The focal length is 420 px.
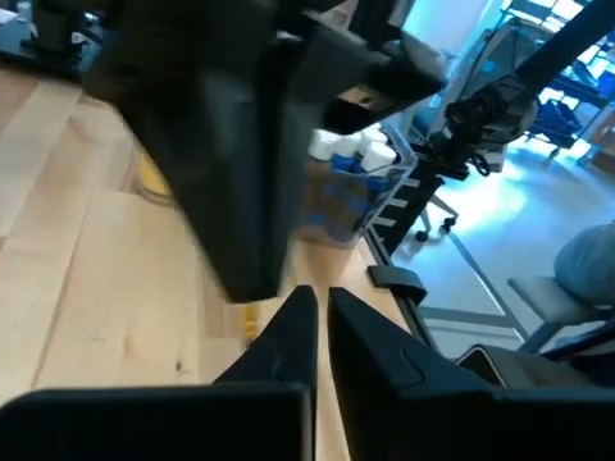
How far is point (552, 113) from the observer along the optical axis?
15.415 ft

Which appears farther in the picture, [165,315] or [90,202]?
[90,202]

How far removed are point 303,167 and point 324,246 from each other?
294 mm

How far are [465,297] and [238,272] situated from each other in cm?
207.8

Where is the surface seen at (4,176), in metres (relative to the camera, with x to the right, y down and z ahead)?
(-0.247, -0.044, 0.325)

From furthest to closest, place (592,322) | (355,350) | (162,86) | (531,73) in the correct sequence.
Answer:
(592,322), (531,73), (162,86), (355,350)

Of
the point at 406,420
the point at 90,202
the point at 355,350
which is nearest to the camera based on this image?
the point at 406,420

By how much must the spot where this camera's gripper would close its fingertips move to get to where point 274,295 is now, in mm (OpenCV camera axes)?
(-14, -2, 3)

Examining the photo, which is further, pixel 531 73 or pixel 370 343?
pixel 531 73

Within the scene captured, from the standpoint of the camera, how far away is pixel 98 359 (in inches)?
9.35

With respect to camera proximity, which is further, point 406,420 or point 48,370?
point 48,370

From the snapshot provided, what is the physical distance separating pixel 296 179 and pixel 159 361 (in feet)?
0.601

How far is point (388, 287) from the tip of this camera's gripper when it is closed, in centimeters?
30.4

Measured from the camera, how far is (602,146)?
194.60 inches

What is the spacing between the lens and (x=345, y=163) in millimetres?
389

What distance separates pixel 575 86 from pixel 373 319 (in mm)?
5611

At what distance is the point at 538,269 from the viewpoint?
254.7 cm

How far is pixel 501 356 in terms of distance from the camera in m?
0.294

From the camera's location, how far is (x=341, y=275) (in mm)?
392

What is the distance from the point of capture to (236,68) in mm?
111

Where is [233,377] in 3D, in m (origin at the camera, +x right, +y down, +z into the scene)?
(-0.011, 0.022, 0.061)

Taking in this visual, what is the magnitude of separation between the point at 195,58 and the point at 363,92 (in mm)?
92

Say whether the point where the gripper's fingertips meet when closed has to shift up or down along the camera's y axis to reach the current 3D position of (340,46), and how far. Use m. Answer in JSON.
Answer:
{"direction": "up", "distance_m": 0.076}

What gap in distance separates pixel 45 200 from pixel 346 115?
26.2 cm

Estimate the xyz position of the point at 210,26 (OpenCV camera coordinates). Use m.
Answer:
(-0.023, -0.049, 0.099)

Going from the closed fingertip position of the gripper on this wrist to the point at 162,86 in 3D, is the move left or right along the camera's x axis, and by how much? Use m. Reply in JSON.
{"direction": "left", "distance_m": 0.045}

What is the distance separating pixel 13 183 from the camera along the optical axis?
32.3 centimetres
